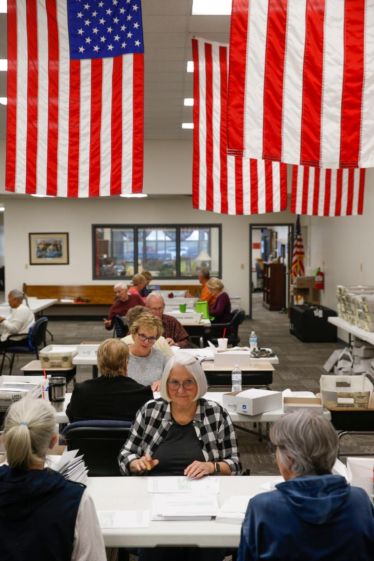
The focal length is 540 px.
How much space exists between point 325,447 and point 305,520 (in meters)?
0.24

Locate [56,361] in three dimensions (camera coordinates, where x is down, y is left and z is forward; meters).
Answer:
(0.79, 1.27, 5.25)

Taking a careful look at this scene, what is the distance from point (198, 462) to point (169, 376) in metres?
0.50

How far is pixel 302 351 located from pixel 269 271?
7.00 metres

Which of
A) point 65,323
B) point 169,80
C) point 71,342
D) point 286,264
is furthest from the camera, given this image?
point 286,264

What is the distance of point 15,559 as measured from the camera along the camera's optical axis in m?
1.73

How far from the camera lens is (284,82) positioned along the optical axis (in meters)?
3.63

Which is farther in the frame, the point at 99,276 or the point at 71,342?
the point at 99,276

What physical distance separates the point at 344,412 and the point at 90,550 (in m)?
2.29

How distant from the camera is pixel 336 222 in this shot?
1118cm

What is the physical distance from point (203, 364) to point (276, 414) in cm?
169

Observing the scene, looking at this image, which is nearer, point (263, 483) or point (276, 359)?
point (263, 483)

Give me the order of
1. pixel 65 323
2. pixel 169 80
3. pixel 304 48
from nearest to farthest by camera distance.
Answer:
pixel 304 48 → pixel 169 80 → pixel 65 323

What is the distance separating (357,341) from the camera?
24.9 feet

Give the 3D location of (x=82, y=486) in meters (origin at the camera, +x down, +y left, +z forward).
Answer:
(0.71, 0.36, 1.86)

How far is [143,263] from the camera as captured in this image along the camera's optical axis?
48.6 feet

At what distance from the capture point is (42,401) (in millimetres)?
1963

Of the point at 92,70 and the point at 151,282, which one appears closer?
the point at 92,70

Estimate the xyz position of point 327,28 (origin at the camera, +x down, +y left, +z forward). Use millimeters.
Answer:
(-1674, -931, 3582)

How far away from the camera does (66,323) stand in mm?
13930

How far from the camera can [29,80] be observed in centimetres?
425

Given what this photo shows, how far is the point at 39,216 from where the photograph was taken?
47.8ft

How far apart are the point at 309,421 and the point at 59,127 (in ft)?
11.1
